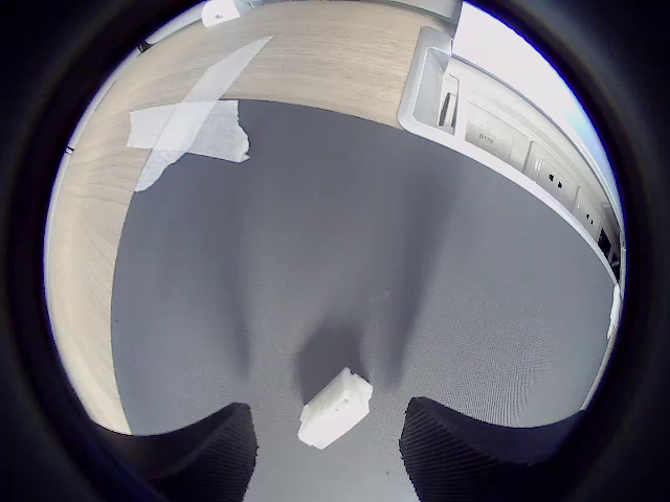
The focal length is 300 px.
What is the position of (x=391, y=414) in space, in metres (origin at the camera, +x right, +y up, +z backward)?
(0.020, -0.060, -0.096)

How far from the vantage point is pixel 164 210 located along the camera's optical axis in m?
0.106

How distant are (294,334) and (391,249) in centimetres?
4.4

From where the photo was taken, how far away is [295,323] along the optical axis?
0.100m

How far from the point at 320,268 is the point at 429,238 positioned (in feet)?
0.129

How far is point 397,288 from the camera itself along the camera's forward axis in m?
0.100

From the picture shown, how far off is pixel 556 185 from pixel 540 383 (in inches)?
7.60

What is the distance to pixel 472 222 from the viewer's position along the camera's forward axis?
101 mm

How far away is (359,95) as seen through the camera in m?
0.107

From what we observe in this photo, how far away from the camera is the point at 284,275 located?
10.2 cm

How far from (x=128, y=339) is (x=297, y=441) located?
0.099 meters

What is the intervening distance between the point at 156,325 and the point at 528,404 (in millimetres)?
186

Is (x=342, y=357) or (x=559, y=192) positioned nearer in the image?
(x=342, y=357)

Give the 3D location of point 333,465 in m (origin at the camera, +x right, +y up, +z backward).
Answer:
(-0.002, -0.091, -0.095)

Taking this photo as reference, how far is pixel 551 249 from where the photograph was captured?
0.322 feet

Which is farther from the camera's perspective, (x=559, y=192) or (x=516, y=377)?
(x=559, y=192)

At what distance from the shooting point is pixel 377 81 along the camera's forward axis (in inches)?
4.25

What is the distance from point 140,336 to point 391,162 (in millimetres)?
136

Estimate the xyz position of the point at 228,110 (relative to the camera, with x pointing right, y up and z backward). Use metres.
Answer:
(-0.050, 0.069, -0.109)

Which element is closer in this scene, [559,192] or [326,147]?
[326,147]

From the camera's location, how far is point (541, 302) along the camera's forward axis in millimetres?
97
